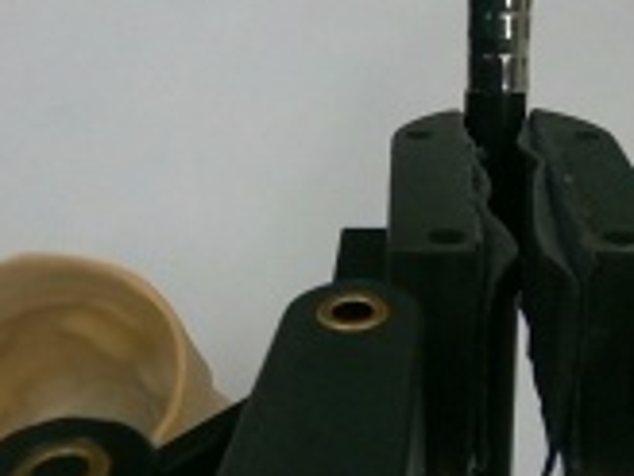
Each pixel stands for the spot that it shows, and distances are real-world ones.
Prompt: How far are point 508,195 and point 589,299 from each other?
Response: 0.025 meters

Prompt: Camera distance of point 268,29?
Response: 0.341 meters

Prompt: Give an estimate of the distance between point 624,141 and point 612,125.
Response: 0.008 meters

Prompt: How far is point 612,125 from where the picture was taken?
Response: 0.294 meters

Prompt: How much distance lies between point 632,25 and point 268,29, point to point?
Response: 0.145 meters

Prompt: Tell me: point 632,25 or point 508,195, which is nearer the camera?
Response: point 508,195

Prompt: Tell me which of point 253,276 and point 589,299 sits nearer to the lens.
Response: point 589,299

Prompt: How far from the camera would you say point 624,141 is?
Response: 0.290 meters

